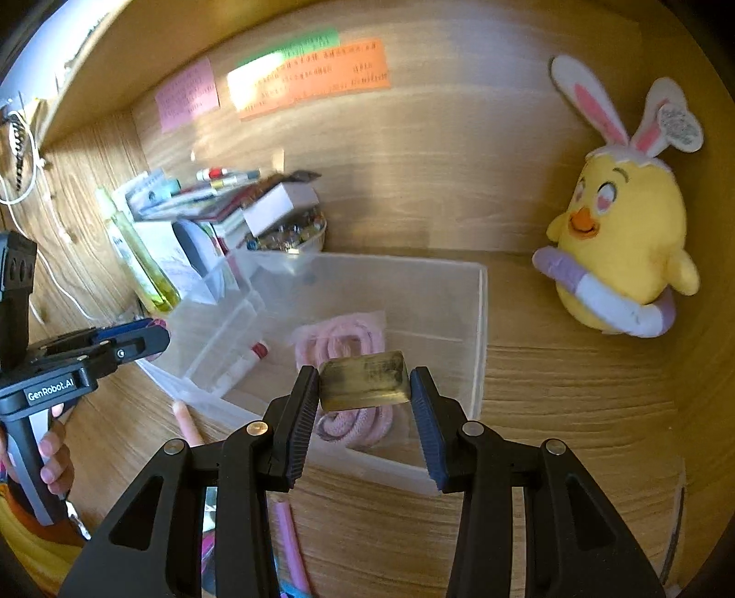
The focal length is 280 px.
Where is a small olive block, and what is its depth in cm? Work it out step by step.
Position in the image: (363, 380)
Edge pixels: (360, 355), (367, 408)
Size in the image = √((367 - 360)² + (408 - 355)²) = 53 px
True size ≈ 2.3 cm
Depth = focal length × true size / size in the image = 280 × 2.3 / 53 = 12.2 cm
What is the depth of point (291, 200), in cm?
30.1
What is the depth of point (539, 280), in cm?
28.7
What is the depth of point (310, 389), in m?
0.10
